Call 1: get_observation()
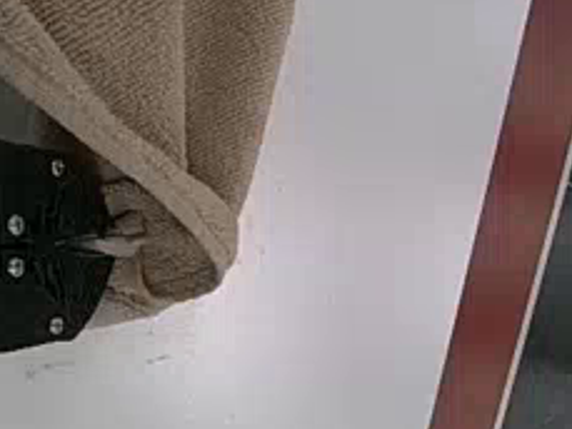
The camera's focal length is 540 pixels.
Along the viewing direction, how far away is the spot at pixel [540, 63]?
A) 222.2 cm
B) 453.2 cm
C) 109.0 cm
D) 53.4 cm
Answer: A) 222.2 cm
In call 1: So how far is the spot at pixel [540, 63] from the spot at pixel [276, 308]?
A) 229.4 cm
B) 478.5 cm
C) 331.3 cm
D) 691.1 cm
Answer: A) 229.4 cm
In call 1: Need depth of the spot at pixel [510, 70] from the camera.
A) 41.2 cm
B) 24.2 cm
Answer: A) 41.2 cm
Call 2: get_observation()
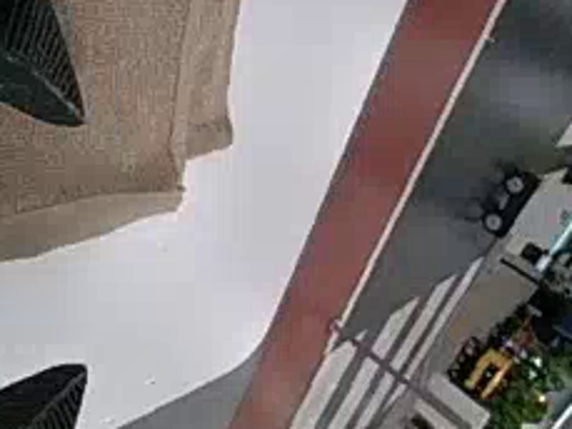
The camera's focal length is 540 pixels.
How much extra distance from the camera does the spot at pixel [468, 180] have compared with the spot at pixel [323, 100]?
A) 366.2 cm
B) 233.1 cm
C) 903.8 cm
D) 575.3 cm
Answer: A) 366.2 cm
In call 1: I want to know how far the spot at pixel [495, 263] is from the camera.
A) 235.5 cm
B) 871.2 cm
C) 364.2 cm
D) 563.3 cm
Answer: A) 235.5 cm
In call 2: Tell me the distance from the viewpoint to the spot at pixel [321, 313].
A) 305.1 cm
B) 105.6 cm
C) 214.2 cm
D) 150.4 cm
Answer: A) 305.1 cm
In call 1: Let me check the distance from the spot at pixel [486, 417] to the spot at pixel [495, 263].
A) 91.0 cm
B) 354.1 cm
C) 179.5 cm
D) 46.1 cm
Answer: A) 91.0 cm
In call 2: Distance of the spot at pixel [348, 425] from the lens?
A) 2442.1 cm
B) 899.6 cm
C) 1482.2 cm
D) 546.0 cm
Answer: D) 546.0 cm
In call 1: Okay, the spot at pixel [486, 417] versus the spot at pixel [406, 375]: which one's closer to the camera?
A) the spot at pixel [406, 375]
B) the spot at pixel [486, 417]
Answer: A) the spot at pixel [406, 375]
